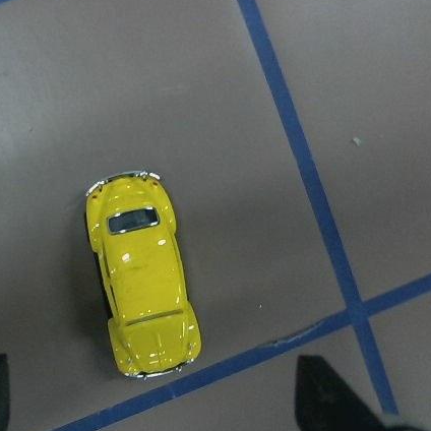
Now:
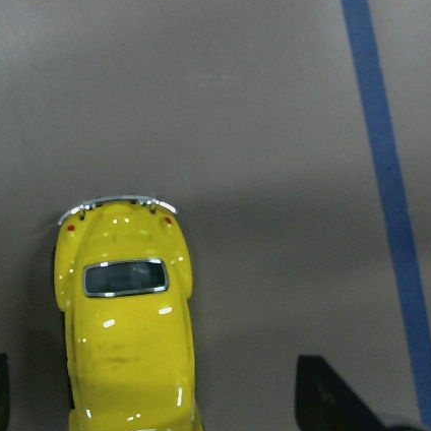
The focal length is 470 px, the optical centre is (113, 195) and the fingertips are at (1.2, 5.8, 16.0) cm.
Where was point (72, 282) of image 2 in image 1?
[100, 230]
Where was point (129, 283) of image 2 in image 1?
[135, 222]
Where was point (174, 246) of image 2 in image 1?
[161, 199]
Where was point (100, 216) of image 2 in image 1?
[111, 186]
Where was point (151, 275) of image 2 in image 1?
[149, 217]
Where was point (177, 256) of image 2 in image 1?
[164, 206]
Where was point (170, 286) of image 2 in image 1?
[161, 222]
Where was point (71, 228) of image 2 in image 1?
[94, 197]
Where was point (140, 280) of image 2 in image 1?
[142, 220]
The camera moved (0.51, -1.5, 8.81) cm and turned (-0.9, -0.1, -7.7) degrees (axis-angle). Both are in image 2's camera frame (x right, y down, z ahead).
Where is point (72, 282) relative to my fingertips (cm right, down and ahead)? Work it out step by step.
In image 1: (100, 230)
Lens distortion: small
With the camera's turn undone = (100, 230) rotated by (0.9, 0.1, 7.7) degrees = (97, 221)
Parallax in y = 221 − 282 = -61 px
Pixels from centre = 221 − 195 = 26 px
Depth = (focal length × move down − pixels from centre × move ahead) / parallax = (470 × (-1.5) − 26 × 8.81) / (-61) = (-705 − 229.06) / (-61) = -934.06 / (-61) = 15.3 cm
Right of the camera = (x − centre x) × depth / focal length = (72 − 113) × 15.3 / 470 = -1.3 cm
Down from the camera = (y − centre y) × depth / focal length = (282 − 195) × 15.3 / 470 = 2.8 cm
From the fingertips = (right, down, depth) − fingertips = (-1.3, 2.8, 15.3) − (1.2, 5.8, 16.0) = (-2.5, -3.0, -0.7) cm
Between the fingers? no
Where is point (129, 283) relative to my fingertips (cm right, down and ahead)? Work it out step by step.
In image 1: (135, 222)
Lens distortion: small
With the camera's turn undone = (135, 222) rotated by (0.9, 0.1, 7.7) degrees = (132, 217)
Parallax in y = 217 − 283 = -66 px
Pixels from centre = 217 − 195 = 22 px
Depth = (focal length × move down − pixels from centre × move ahead) / parallax = (470 × (-1.5) − 22 × 8.81) / (-66) = (-705 − 193.82) / (-66) = -898.82 / (-66) = 13.6 cm
Right of the camera = (x − centre x) × depth / focal length = (129 − 113) × 13.6 / 470 = 0.5 cm
Down from the camera = (y − centre y) × depth / focal length = (283 − 195) × 13.6 / 470 = 2.5 cm
From the fingertips = (right, down, depth) − fingertips = (0.5, 2.5, 13.6) − (1.2, 5.8, 16.0) = (-0.7, -3.3, -2.4) cm
Between the fingers? no
